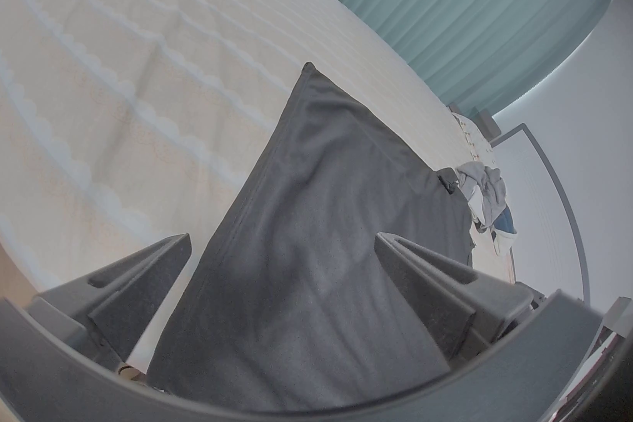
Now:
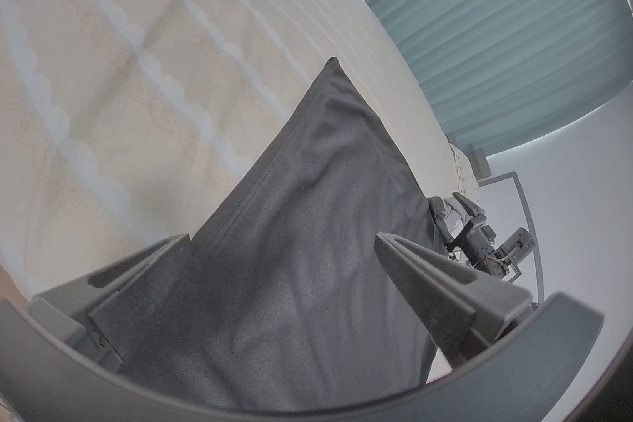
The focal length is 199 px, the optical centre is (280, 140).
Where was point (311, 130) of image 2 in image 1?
[297, 134]
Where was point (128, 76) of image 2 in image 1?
[130, 124]
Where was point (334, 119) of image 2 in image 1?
[318, 119]
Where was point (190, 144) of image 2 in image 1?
[191, 168]
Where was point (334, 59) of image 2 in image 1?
[308, 64]
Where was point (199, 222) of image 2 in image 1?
[210, 231]
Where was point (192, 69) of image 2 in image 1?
[180, 106]
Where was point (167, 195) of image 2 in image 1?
[179, 213]
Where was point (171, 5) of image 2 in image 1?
[152, 55]
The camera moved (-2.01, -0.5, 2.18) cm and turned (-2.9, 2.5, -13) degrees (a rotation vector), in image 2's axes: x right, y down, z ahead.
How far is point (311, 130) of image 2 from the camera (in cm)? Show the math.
Match in image 1: (297, 134)
Lens distortion: small
With the camera's turn undone = (297, 134) rotated by (2.9, -2.5, 13) degrees = (290, 127)
Parallax in x = 290 − 311 = -21 px
Pixels from centre = 290 − 280 = 10 px
Depth = (focal length × move right − pixels from centre × move ahead) / parallax = (199 × (-2.01) − 10 × 2.18) / (-21) = (-399.99 − 21.8) / (-21) = -421.79 / (-21) = 20.1 cm
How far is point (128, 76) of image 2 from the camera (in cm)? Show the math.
Match in image 1: (130, 124)
Lens distortion: too large to triangulate
Estimated depth ≈ 11.3 cm
